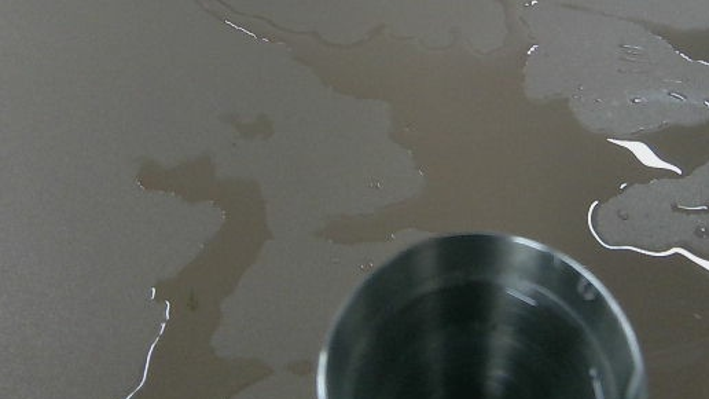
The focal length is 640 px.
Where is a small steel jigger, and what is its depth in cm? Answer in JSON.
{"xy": [481, 351], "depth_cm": 12.0}
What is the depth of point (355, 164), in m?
0.278
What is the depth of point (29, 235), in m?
0.255
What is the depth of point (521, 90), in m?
0.310
